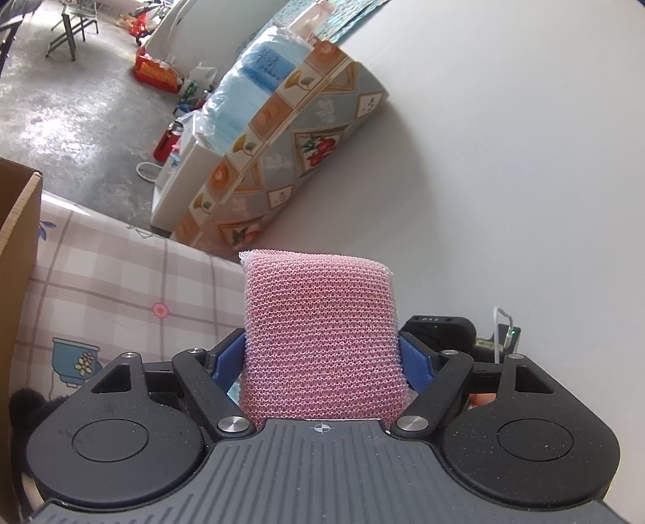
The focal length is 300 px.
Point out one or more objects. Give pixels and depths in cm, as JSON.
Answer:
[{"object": "pink sponge", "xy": [321, 339], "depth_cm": 10.7}]

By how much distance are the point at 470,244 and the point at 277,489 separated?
455 mm

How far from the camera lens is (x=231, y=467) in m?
0.048

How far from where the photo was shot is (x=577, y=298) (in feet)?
0.966

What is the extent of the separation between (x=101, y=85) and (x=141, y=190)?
0.914 meters

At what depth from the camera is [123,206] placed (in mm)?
842

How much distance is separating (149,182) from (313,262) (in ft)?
3.788

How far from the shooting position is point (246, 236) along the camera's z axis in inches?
28.86

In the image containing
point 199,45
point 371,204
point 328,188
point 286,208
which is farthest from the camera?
point 199,45

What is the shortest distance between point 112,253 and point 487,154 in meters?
0.570

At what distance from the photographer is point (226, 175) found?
65.0cm

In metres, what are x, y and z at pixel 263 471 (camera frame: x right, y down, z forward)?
(-0.012, 0.039, 0.048)

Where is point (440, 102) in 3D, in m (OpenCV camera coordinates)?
(0.238, -0.338, 0.529)

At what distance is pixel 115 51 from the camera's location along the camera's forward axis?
4.557ft

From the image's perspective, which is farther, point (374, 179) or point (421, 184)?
point (374, 179)

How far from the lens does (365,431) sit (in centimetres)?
6.1

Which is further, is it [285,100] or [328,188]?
[328,188]

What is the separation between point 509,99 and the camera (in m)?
0.420
